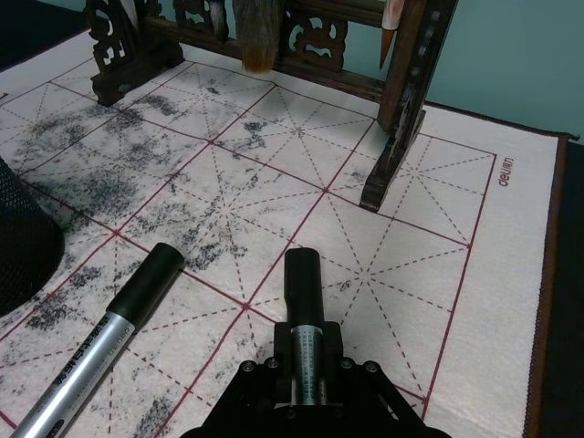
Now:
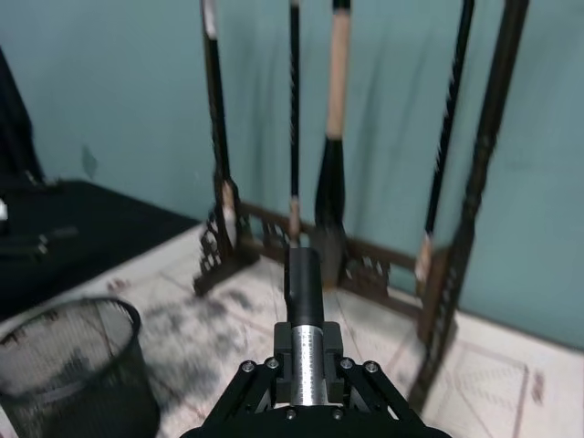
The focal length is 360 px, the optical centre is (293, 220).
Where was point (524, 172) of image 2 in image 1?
out of view
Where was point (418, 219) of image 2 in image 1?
hidden
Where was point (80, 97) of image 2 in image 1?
out of view
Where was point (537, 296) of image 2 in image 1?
[513, 83]
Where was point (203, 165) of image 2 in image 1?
out of view
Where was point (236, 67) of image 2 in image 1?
out of view
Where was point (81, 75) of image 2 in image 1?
out of view
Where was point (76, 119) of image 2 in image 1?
out of view
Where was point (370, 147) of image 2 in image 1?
out of view
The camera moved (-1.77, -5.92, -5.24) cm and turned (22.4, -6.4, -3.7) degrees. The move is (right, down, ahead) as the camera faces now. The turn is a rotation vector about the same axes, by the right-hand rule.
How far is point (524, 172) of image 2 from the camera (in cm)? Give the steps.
Match in image 1: out of view, so can't triangulate
Depth by eye ≈ 32.2 cm
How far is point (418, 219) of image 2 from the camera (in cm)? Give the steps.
Match in image 1: hidden, so can't triangulate
Depth by eye ≈ 40.1 cm
